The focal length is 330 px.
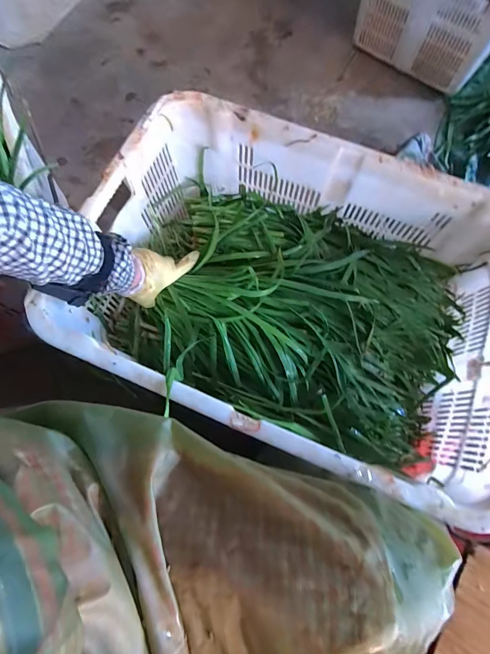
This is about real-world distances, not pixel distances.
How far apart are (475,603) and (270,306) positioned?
0.439 metres

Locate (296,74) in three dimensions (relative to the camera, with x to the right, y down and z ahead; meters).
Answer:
(0.176, -0.861, 1.120)

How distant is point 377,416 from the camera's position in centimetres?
56.9

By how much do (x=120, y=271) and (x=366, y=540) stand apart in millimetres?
403

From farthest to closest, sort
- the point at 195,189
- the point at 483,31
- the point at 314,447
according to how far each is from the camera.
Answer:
the point at 483,31 → the point at 195,189 → the point at 314,447

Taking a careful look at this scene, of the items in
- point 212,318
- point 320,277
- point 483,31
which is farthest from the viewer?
point 483,31

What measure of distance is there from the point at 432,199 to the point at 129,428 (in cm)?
56.4

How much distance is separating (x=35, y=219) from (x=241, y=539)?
1.146ft

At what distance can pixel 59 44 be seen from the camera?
1.090 metres

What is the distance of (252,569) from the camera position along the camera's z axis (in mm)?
265

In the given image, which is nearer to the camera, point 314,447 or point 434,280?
point 314,447

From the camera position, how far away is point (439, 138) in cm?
100.0

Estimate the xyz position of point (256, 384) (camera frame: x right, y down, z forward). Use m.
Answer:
(0.020, 0.101, 0.577)

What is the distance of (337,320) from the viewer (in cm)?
60.8

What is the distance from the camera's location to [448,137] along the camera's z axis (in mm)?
998

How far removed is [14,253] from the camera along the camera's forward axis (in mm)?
309

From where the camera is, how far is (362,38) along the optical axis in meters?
1.082

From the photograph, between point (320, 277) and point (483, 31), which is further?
point (483, 31)

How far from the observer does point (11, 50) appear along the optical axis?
107.5 cm

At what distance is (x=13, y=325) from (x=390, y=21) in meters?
1.336

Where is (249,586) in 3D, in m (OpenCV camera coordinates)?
(0.004, 0.208, 0.262)

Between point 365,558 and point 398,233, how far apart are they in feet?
1.838

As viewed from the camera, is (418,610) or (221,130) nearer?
(418,610)
